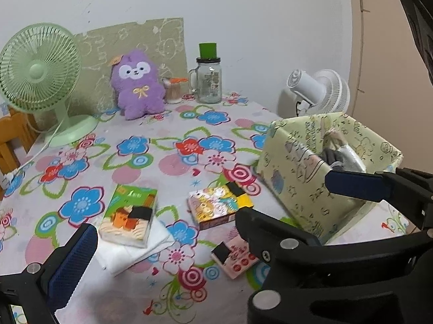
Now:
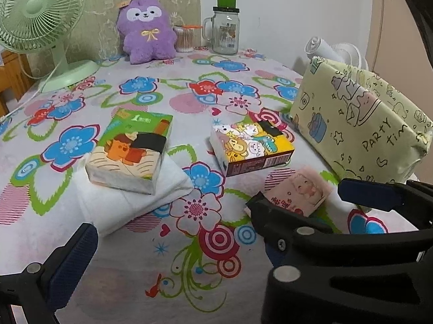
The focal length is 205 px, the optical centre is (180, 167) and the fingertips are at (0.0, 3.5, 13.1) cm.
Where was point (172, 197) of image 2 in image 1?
[159, 248]
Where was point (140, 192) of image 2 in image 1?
[137, 246]
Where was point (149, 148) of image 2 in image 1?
[141, 218]
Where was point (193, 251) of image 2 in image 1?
[174, 285]
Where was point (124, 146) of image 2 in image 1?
[124, 217]
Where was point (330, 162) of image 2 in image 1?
[288, 209]
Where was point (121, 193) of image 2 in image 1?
[124, 247]
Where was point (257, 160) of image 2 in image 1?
[222, 218]
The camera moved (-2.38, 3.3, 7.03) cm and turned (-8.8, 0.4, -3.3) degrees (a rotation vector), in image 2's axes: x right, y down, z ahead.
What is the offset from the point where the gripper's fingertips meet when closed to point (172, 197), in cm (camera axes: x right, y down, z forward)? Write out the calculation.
Same point in image 1: (159, 248)
Lens distortion: too large to triangulate
Depth: about 16.4 cm
Right of the camera = (x - centre x) * depth / focal length = (172 - 180) * 16.4 / 205 = -0.6 cm
Down from the camera = (y - centre y) * depth / focal length = (197 - 167) * 16.4 / 205 = 2.4 cm
From the fingertips = (right, down, depth) - fingertips = (-0.6, 2.4, 16.4) - (0.0, 3.5, 13.1) = (-0.6, -1.1, 3.3) cm
Between the fingers? no
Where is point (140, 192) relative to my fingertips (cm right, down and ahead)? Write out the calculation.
Same point in image 1: (137, 246)
Lens distortion: too large to triangulate
Depth: about 15.0 cm
Right of the camera = (x - centre x) * depth / focal length = (140 - 180) * 15.0 / 205 = -2.9 cm
Down from the camera = (y - centre y) * depth / focal length = (192 - 167) * 15.0 / 205 = 1.8 cm
From the fingertips = (right, down, depth) - fingertips = (-2.9, 1.8, 15.0) - (0.0, 3.5, 13.1) = (-2.9, -1.7, 1.9) cm
Between the fingers? no
